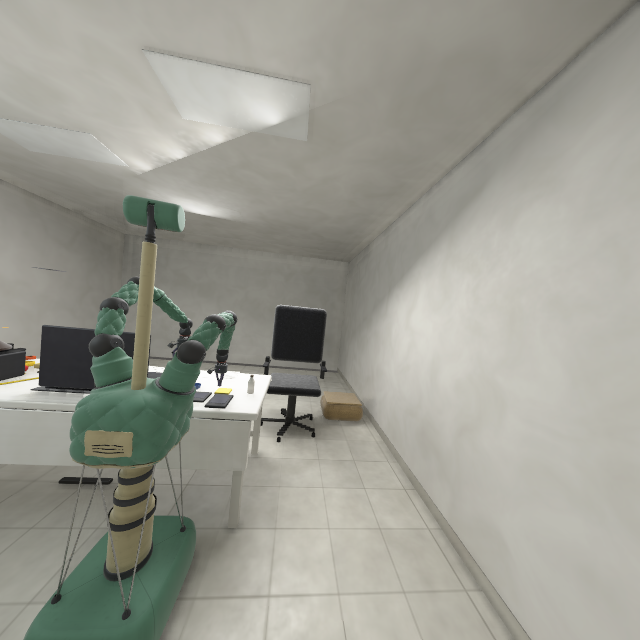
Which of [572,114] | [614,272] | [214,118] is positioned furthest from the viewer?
[214,118]

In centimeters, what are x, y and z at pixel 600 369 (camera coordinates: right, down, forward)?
(105.6, 18.6, 86.1)

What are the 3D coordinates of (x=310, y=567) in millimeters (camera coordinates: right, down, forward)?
(-53, 1374, 1269)

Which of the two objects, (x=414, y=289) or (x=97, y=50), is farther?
(x=414, y=289)

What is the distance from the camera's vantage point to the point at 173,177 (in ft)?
8.116

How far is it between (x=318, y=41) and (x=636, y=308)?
1720 millimetres

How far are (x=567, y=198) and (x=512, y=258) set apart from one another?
0.318m

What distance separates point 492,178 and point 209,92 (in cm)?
185.4

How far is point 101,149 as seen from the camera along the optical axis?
2102mm

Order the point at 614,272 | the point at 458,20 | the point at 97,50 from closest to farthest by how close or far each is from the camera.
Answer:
1. the point at 614,272
2. the point at 458,20
3. the point at 97,50

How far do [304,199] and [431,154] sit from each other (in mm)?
1387

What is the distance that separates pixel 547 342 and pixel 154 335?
6407 millimetres

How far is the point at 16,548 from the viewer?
3.987ft

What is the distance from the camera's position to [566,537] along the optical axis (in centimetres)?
91.2

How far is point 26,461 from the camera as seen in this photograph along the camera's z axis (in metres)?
1.294

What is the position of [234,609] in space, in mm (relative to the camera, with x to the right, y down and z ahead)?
(-398, 1346, 1063)

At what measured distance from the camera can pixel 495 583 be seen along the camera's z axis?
1.179m

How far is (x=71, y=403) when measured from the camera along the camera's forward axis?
51.60 inches

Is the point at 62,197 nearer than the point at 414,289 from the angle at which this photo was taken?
No

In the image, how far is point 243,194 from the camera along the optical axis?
269.4cm

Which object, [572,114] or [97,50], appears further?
[97,50]

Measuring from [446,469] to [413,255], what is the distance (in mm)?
1898

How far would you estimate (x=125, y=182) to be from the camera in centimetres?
269.9
